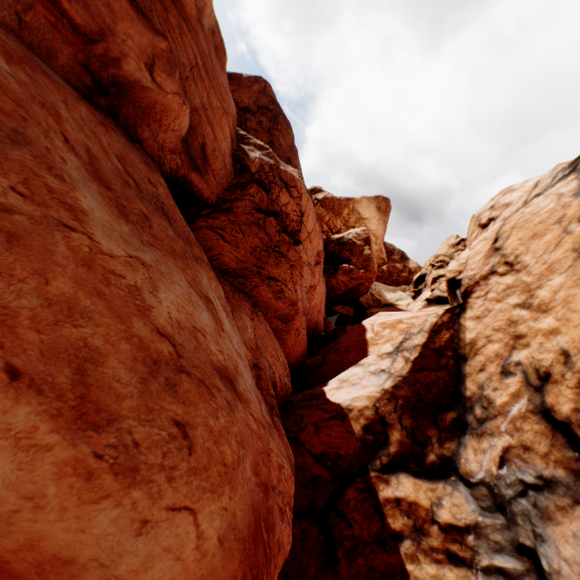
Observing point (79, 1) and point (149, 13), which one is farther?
point (149, 13)

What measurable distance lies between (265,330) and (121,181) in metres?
7.88

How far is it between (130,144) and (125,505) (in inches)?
444

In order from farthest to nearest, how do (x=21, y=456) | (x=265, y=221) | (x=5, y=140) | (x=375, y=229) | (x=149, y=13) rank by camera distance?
(x=375, y=229), (x=265, y=221), (x=149, y=13), (x=5, y=140), (x=21, y=456)

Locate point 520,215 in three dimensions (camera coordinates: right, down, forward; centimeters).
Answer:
(984, -319, 1238)

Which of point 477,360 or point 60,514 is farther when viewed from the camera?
point 477,360

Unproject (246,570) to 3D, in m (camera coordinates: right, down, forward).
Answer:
(-0.71, 4.63, 4.79)

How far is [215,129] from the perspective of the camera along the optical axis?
676 inches

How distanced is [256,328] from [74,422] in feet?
26.7

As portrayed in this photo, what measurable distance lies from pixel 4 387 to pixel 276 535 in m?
5.42

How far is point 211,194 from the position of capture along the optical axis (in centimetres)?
1658

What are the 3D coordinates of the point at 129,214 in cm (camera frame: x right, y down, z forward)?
(-398, -187, 718)

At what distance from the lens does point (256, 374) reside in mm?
9180

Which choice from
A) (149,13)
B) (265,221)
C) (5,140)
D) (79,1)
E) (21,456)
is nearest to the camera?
(21,456)

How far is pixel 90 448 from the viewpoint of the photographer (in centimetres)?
383

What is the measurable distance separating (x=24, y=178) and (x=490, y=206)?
816 inches

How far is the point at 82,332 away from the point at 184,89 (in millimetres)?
13427

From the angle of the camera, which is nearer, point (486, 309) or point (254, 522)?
point (254, 522)

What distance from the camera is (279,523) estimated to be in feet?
19.7

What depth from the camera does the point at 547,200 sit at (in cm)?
1141

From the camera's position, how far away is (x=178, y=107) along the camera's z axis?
12664 millimetres

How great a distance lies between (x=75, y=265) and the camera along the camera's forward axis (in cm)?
470

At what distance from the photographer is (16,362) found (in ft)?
12.1
